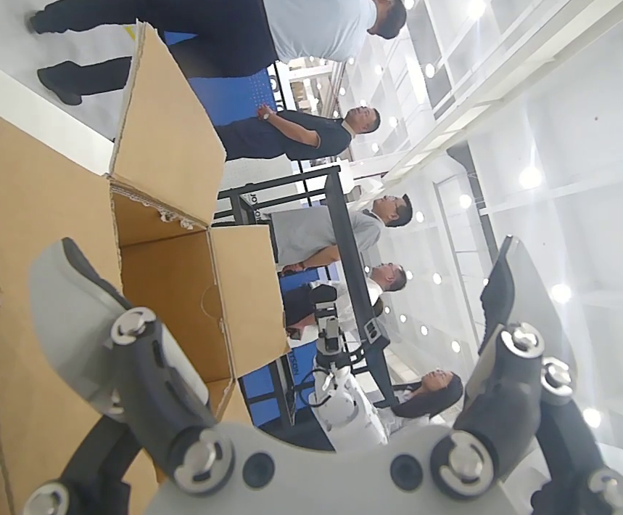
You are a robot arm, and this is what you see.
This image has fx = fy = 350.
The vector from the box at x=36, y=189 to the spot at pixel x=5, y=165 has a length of 2 cm.
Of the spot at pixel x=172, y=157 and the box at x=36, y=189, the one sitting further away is the spot at pixel x=172, y=157.
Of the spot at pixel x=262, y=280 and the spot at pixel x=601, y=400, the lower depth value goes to the spot at pixel x=262, y=280.
